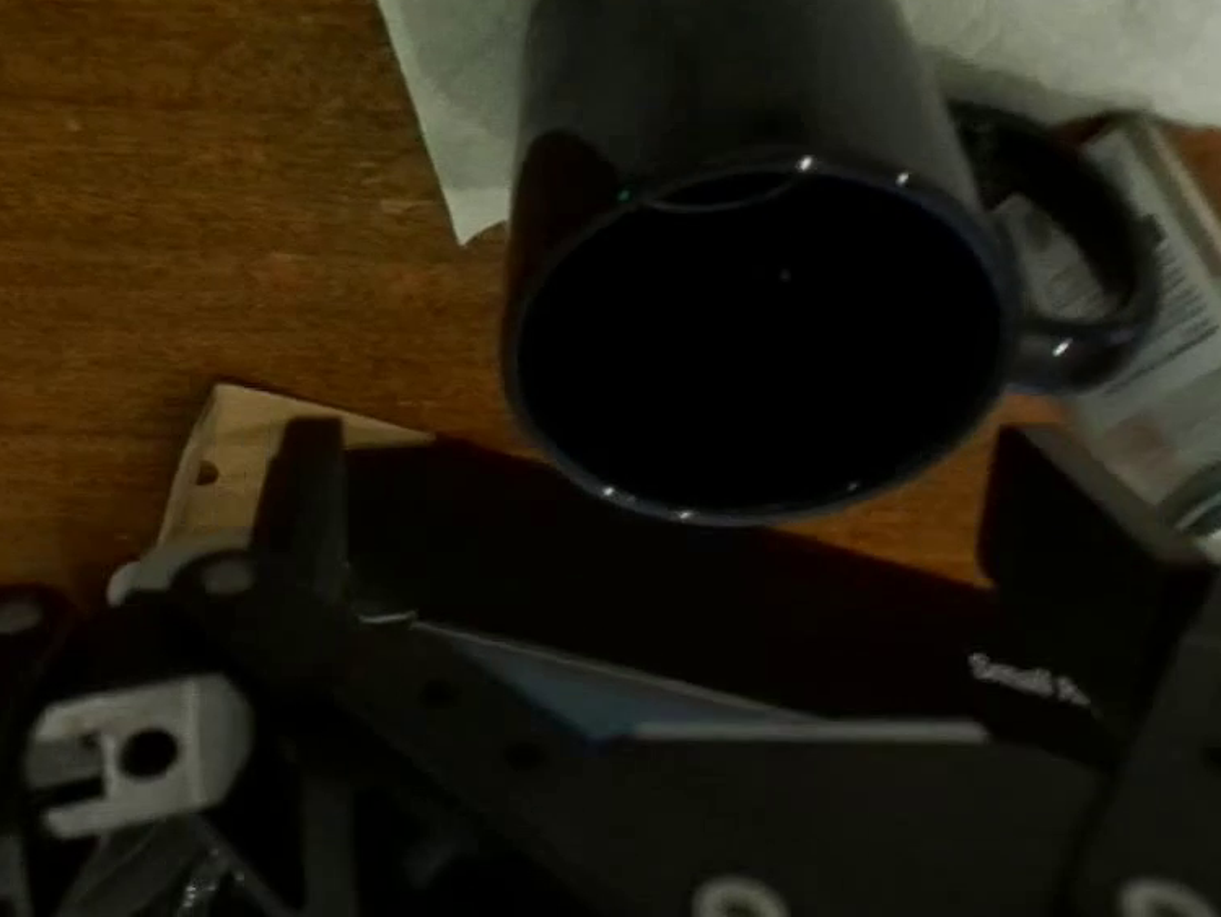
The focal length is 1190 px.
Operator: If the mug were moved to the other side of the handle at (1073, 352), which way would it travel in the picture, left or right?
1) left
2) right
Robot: 2
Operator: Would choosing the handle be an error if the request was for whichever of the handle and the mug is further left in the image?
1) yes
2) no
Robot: 1
